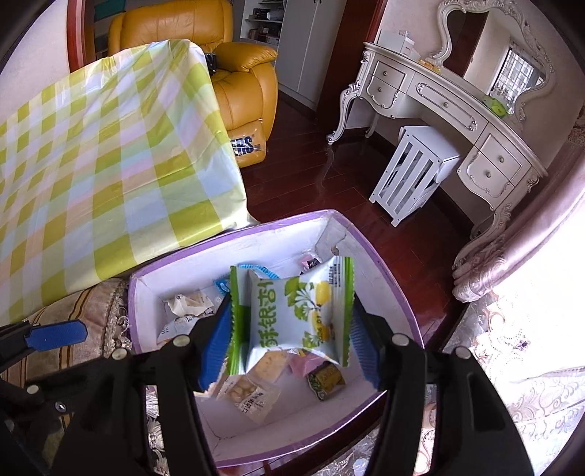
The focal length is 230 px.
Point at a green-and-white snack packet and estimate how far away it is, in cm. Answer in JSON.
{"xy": [305, 311], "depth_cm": 9.9}
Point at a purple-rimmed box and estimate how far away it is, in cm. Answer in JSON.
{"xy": [299, 420], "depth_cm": 22.7}
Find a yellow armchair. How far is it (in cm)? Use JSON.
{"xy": [244, 81], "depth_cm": 85.6}
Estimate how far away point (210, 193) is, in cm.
27.2
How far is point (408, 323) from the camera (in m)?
0.255
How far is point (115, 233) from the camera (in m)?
0.217
